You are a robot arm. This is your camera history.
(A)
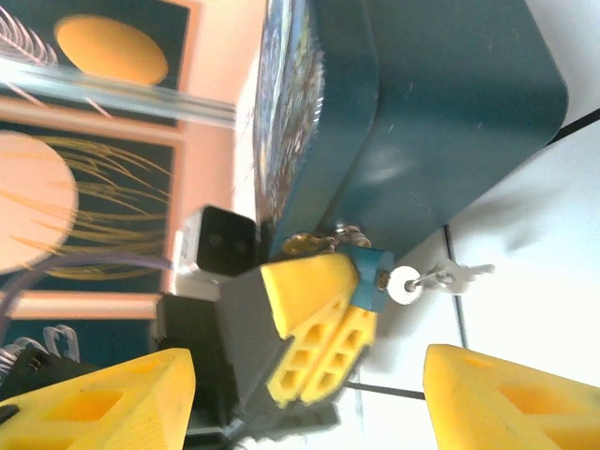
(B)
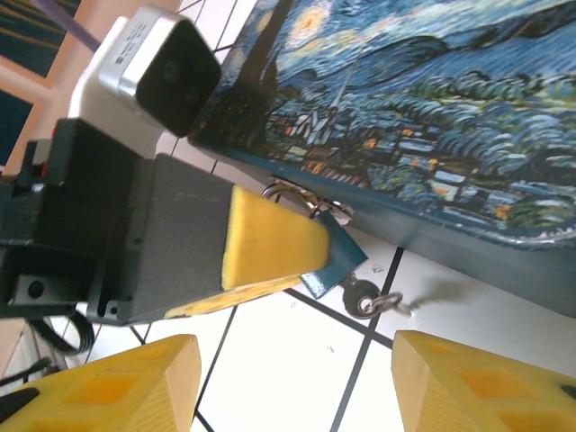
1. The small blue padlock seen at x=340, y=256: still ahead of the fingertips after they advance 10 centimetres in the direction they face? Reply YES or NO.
NO.
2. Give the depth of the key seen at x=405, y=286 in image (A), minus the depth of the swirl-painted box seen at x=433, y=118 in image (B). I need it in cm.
5.2 centimetres.
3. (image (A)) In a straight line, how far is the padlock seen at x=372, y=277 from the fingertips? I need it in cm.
6.0 centimetres.
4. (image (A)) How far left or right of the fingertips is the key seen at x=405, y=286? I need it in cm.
3.7 centimetres right.
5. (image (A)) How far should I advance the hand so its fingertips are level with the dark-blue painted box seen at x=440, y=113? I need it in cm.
2.9 centimetres.
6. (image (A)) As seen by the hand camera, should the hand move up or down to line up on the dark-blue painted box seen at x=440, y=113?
Up.
